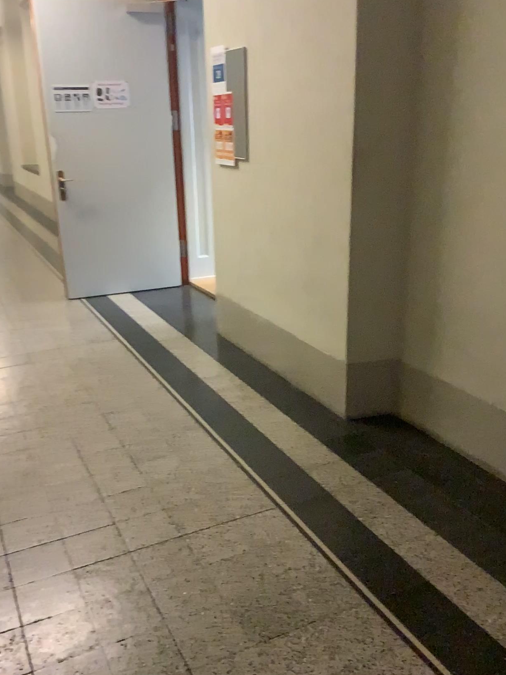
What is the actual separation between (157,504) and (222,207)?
7.20 ft

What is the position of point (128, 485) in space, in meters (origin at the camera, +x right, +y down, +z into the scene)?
(-0.53, 0.63, 2.80)

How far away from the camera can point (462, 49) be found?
2629mm

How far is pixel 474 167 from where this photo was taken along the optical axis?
2664 millimetres

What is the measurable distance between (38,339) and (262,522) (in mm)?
2730

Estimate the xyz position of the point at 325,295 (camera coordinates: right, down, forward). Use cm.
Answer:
(36, -21, 335)

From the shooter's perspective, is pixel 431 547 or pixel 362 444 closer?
pixel 431 547

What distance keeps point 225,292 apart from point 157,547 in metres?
2.38

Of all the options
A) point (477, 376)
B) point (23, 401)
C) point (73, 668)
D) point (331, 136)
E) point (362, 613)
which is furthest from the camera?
point (23, 401)

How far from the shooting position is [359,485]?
2.77 meters

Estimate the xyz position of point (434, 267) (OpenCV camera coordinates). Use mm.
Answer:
(813, -315, 2983)

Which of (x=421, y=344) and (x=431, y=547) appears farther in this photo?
(x=421, y=344)

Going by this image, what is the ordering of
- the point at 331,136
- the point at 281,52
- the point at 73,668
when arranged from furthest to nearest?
1. the point at 281,52
2. the point at 331,136
3. the point at 73,668

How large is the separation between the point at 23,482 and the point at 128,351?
5.49ft

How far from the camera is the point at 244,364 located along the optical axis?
13.6 ft

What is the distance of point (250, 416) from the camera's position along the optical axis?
3415 millimetres

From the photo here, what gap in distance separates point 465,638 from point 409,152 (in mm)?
2043

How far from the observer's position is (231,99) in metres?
3.93

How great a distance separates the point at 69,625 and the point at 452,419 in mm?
1843

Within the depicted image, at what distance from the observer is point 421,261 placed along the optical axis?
3050 millimetres

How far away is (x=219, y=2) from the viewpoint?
3.94m

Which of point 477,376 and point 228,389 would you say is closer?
point 477,376

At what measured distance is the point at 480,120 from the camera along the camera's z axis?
102 inches
